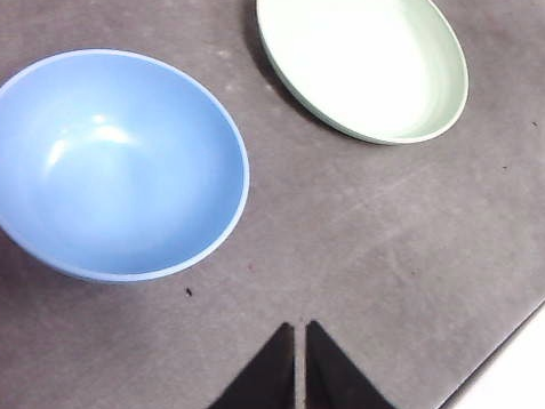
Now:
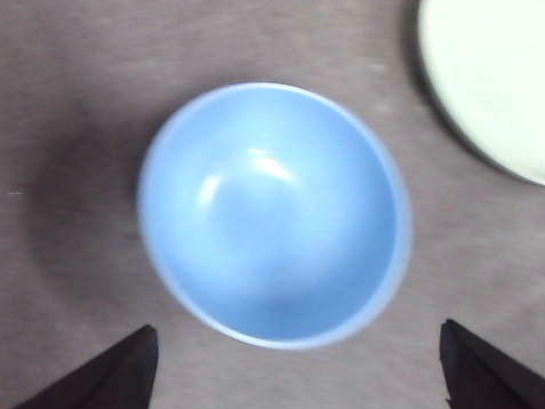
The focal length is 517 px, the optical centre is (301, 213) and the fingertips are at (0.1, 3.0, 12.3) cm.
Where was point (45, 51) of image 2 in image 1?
out of view
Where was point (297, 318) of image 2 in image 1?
[150, 262]
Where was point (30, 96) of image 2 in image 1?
out of view
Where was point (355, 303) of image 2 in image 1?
[206, 242]
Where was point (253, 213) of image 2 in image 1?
[98, 177]
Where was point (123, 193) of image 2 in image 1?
out of view
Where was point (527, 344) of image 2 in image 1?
[379, 280]
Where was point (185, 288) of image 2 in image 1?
[30, 241]
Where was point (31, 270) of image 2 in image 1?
out of view
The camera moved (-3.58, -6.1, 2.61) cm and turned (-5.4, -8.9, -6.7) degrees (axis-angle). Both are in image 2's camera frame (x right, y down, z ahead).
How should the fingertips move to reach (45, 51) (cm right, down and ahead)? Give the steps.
In image 1: out of view, so can't triangulate
Depth ≈ 30.3 cm
Right of the camera = (x − centre x) × depth / focal length = (45 − 301) × 30.3 / 517 = -15.0 cm
Down from the camera = (y − centre y) × depth / focal length = (51 − 213) × 30.3 / 517 = -9.5 cm
Offset = (right, down, depth) − fingertips = (-15.0, -9.5, 30.3) − (0.1, 3.0, 12.3) = (-15.1, -12.5, 18.0) cm
Between the fingers? no
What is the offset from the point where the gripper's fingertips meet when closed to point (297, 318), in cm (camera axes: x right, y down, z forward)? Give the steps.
In image 1: (150, 262)
Lens distortion: small
Corrected for the turn = (150, 262) rotated by (5.4, 8.9, 6.7) degrees = (233, 200)
Disparity in y = 200 − 318 = -118 px
Pixels from centre = 200 − 213 = -13 px
Depth = (focal length × move down − pixels from centre × move ahead) / disparity = (517 × (-6.1) − (-13) × 2.61) / (-118) = (-3153.7 − (-33.93)) / (-118) = -3119.77 / (-118) = 26.4 cm
Right of the camera = (x − centre x) × depth / focal length = (297 − 301) × 26.4 / 517 = -0.2 cm
Down from the camera = (y − centre y) × depth / focal length = (318 − 213) × 26.4 / 517 = 5.4 cm
Offset = (right, down, depth) − fingertips = (-0.2, 5.4, 26.4) − (0.1, 3.0, 12.3) = (-0.3, 2.4, 14.1) cm
Between the fingers? no
